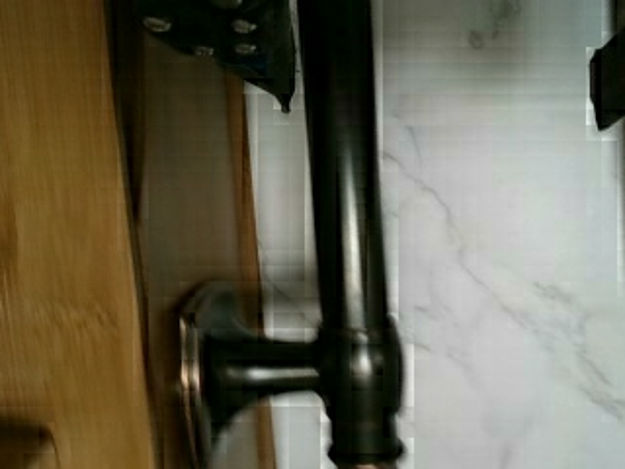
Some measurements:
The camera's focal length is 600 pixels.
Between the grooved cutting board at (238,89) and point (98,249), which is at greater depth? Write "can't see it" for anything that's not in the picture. can't see it
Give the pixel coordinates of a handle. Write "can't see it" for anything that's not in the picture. (342,196)
